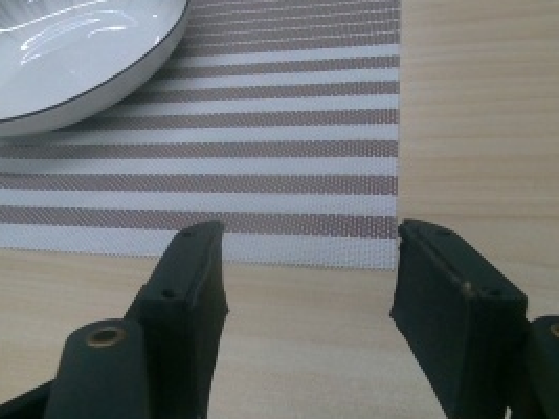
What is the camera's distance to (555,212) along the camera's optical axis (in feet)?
0.596

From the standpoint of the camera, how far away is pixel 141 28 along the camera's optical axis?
1.052 feet

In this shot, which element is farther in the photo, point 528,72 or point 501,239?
point 528,72

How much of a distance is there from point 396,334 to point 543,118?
12.9 cm

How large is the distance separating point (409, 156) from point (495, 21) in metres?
0.117

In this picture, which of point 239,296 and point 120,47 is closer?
point 239,296

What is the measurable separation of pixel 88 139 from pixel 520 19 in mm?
256

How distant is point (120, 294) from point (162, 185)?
61 mm

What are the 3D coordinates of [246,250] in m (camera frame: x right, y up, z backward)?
(-0.014, -0.018, -0.195)

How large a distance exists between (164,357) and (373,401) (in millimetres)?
99

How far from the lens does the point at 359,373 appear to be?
15.6cm

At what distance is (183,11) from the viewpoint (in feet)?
0.879

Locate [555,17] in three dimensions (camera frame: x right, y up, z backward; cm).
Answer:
(15.5, 10.7, -25.9)

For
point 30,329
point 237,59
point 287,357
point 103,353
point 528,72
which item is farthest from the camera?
point 237,59

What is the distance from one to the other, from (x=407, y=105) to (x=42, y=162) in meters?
0.202

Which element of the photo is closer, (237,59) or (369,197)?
(369,197)

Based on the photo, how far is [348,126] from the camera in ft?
0.759

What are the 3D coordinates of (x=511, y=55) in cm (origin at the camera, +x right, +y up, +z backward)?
(12.3, 8.2, -24.5)

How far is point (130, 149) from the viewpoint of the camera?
249mm

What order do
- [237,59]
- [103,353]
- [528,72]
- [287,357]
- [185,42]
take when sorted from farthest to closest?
[185,42]
[237,59]
[528,72]
[287,357]
[103,353]

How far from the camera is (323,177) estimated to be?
0.214 metres

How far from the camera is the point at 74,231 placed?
218mm

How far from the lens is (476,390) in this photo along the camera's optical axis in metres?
0.075
